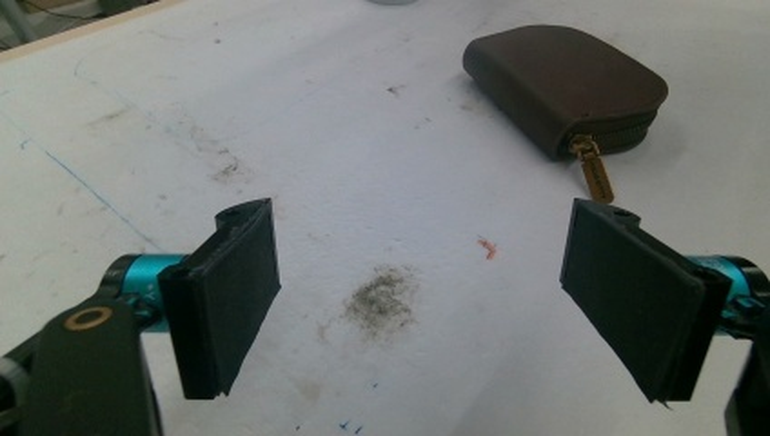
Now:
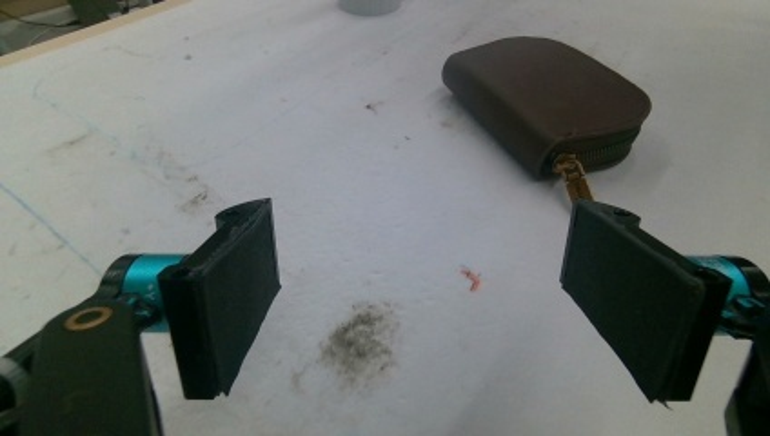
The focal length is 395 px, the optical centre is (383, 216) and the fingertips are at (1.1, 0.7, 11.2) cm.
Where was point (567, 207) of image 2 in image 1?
[582, 187]
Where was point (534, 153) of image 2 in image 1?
[551, 135]
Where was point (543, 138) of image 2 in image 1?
[560, 120]
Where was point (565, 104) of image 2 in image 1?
[583, 88]
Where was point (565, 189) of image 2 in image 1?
[581, 169]
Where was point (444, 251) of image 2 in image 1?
[462, 222]
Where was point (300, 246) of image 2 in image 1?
[325, 214]
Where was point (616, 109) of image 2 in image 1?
[633, 94]
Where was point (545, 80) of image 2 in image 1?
[564, 66]
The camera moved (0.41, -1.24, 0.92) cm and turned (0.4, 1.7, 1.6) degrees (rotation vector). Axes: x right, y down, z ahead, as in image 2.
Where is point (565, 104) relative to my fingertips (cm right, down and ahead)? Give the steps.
In image 1: (583, 88)
Lens distortion: small, but the shift is too small to rely on once the turn is undone
Depth by eye ≈ 21.3 cm
Right of the camera = (x - centre x) * depth / focal length = (565 - 383) * 21.3 / 395 = 9.8 cm
Down from the camera = (y - centre y) * depth / focal length = (104 - 216) * 21.3 / 395 = -6.0 cm
Offset = (right, down, depth) - fingertips = (9.8, -6.0, 21.3) - (1.1, 0.7, 11.2) = (8.7, -6.7, 10.1) cm
Would closing now pinch that exact spot? no
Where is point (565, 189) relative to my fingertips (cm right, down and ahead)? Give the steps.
In image 1: (581, 169)
Lens distortion: small
Corrected for the turn = (581, 169) rotated by (-0.4, -1.7, -1.6) degrees = (565, 167)
Shift in y = 167 - 189 = -22 px
Pixels from centre = 167 - 216 = -49 px
Depth = (focal length * move down - pixels from centre * move ahead) / shift = (395 * (-1.24) - (-49) * 0.92) / (-22) = (-489.8 - (-45.08)) / (-22) = -444.72 / (-22) = 20.2 cm
Right of the camera = (x - centre x) * depth / focal length = (565 - 383) * 20.2 / 395 = 9.3 cm
Down from the camera = (y - centre y) * depth / focal length = (189 - 216) * 20.2 / 395 = -1.4 cm
Offset = (right, down, depth) - fingertips = (9.3, -1.4, 20.2) - (1.1, 0.7, 11.2) = (8.2, -2.1, 9.0) cm
Would closing now pinch that exact spot? no
